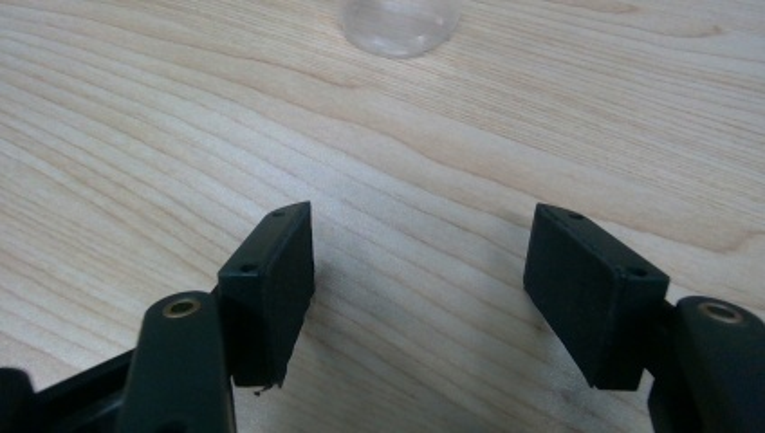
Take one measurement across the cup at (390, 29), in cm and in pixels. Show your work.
Actual size ≈ 4.6 cm
Endpoints: (341, 29), (453, 29)
Size in pixels = 453 - 341 = 112 px
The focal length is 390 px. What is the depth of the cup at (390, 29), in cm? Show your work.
Distance from the camera = focal length × actual size / size in pixels = 390 × 4.6 / 112 = 16.0 cm
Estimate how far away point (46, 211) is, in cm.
11.9
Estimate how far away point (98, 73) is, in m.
0.150
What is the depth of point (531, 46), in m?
0.157
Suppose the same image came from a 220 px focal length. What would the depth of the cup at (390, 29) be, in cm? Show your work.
Distance from the camera = focal length × actual size / size in pixels = 220 × 4.6 / 112 = 9.0 cm
